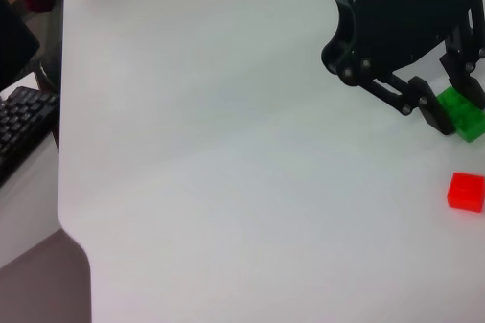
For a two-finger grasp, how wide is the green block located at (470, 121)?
Around 0.6 in.
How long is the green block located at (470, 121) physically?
Around 1.2 in.
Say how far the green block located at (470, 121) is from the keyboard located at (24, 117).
Around 26.8 in.
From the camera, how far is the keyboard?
Around 31.6 in.
